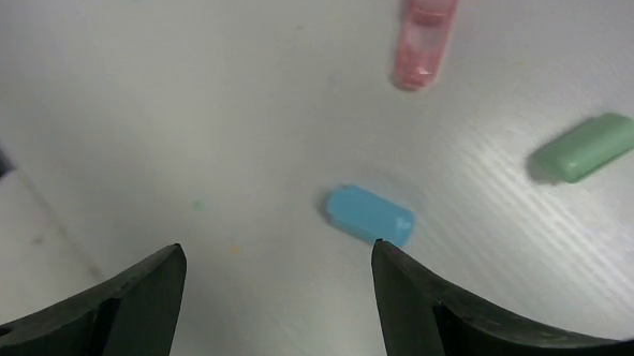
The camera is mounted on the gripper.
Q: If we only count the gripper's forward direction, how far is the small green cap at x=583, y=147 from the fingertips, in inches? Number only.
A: 2.7
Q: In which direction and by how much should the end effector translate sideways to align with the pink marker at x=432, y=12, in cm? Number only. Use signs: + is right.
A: +8.2
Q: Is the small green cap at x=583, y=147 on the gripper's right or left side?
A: right
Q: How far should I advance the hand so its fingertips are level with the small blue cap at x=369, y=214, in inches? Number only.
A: 2.3
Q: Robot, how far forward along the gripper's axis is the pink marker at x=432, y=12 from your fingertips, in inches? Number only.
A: 5.6
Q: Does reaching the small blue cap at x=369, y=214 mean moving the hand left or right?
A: right
